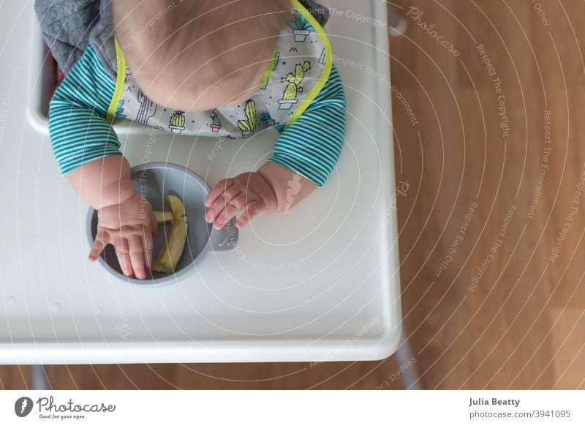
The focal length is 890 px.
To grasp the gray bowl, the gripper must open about 0.12 m.
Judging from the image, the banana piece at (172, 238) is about 0.07 m long.
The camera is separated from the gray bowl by 0.83 m.
